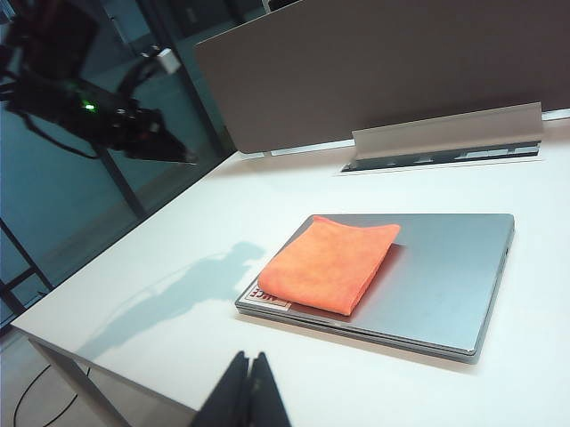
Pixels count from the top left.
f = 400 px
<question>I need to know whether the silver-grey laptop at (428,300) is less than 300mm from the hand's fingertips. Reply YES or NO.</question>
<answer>NO.</answer>
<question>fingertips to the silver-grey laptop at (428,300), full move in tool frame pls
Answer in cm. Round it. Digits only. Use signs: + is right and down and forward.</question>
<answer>(16, 23, 27)</answer>
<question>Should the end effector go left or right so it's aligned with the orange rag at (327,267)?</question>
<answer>right</answer>
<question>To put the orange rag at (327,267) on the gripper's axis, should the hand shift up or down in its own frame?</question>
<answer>down</answer>
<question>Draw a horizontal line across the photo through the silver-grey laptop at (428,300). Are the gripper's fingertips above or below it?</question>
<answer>Below.</answer>
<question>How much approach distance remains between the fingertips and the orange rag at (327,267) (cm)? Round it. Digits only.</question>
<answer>36</answer>
